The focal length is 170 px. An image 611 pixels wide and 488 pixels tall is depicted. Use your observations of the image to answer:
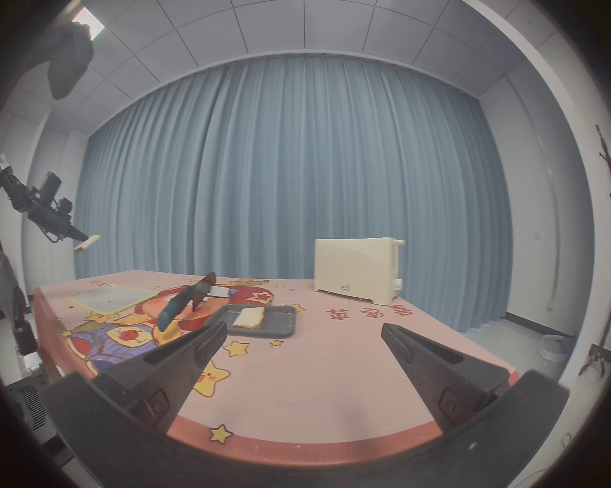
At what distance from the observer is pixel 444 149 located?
110.3cm

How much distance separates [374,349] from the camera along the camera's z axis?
204mm

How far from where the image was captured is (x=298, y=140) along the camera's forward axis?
1136 millimetres

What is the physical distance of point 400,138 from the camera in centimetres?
110.5

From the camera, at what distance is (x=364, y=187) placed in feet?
3.736

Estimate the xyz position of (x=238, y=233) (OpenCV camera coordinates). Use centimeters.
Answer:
(-49.6, -8.3, 118.0)

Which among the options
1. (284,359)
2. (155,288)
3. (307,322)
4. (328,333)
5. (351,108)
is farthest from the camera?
(351,108)

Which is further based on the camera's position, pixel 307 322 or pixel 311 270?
pixel 311 270

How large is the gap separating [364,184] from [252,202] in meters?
0.827

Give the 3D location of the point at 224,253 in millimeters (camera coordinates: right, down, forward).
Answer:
(-596, 64, 1155)

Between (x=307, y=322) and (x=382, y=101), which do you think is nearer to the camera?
(x=307, y=322)

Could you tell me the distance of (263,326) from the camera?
0.893ft

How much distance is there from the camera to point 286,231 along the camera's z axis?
1144mm

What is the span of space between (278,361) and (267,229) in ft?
3.336

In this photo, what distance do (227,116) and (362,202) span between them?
1383 millimetres

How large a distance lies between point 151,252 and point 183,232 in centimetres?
49.1

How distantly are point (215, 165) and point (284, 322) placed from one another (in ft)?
4.442

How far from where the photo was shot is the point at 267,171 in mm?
1142

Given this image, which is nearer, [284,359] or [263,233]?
[284,359]

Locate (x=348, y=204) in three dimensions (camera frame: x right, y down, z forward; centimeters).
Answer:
(31.2, -28.8, 114.8)

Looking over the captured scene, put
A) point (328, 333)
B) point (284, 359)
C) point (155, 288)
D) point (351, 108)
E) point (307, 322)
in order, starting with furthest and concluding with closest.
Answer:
point (351, 108) → point (155, 288) → point (307, 322) → point (328, 333) → point (284, 359)

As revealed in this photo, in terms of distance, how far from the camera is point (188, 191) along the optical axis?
3.667 ft

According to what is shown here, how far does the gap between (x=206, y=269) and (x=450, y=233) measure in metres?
2.006
